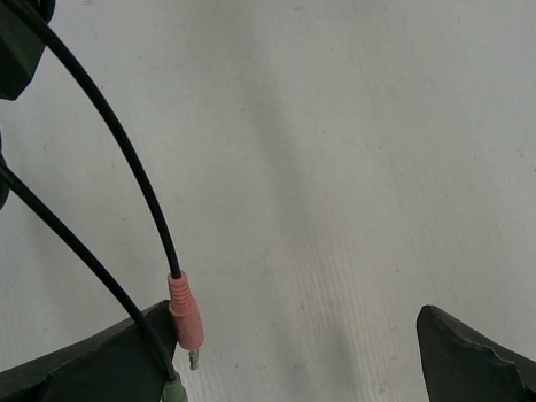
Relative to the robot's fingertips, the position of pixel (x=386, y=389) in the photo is lower.
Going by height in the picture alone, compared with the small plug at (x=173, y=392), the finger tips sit higher.
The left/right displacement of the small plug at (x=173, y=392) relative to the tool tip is 38 millimeters left.
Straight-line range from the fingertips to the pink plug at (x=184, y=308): 36 millimeters.
